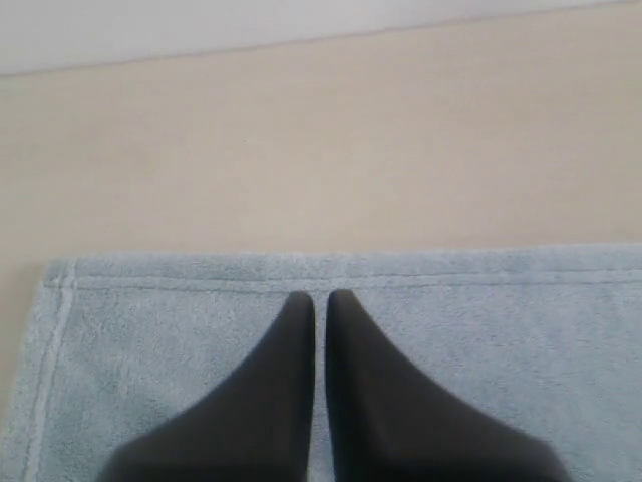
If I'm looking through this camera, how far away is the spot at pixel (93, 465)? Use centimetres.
Somewhere near 25.1 cm.
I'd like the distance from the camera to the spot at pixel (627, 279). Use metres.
About 0.288 m from the camera.
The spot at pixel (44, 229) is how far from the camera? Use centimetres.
32.1 cm, roughly.
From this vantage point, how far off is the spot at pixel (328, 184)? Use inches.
The camera is 13.0 in from the spot at pixel (328, 184).
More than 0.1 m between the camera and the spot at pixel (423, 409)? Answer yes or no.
no
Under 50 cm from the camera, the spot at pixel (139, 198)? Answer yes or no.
yes
